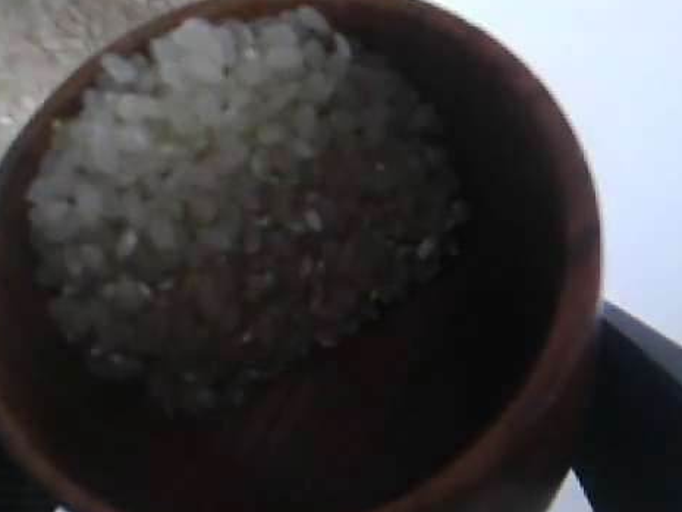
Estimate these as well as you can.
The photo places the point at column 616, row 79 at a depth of 11.2 in.
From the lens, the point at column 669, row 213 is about 13.5 in away.
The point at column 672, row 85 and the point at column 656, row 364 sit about 9.6 in from each other.
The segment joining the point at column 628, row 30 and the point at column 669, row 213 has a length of 4.2 in.
